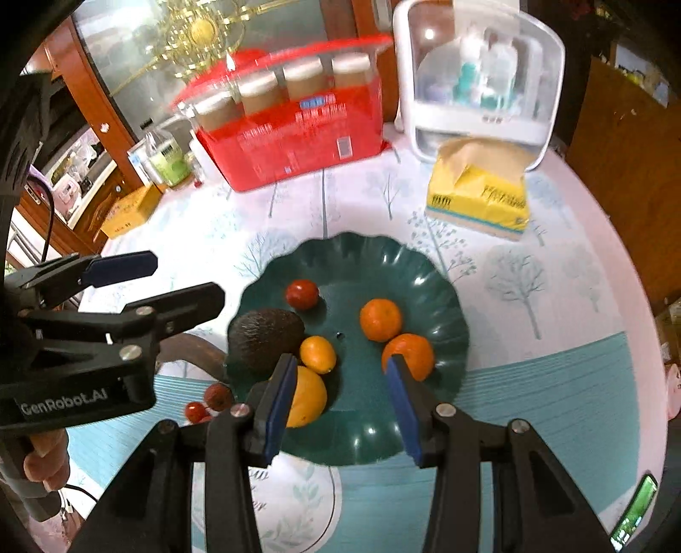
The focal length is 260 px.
<question>Compared with the tomato at (301, 292), does the yellow tissue pack have more room between it and the photo's top edge?
1) yes
2) no</question>
<answer>2)</answer>
<question>If a spotlight crossed the photo starting at the right edge, would it light the yellow tissue pack after or before lighting the centre?
1) before
2) after</question>
<answer>1)</answer>
<question>If a push sent the yellow tissue pack sliding toward the tomato at (301, 292), which direction would it head from the camera's viewpoint, left or right?
1) left
2) right</question>
<answer>1)</answer>
<question>With columns numbered from the right edge, is the column shift that would bring the yellow box at (131, 212) to the centre positive or negative?
1) positive
2) negative</question>
<answer>2)</answer>
<question>If the ratio of the length of the tomato at (301, 292) to the length of the yellow tissue pack were reported as less than 1, would that be an error?
1) yes
2) no</question>
<answer>2)</answer>
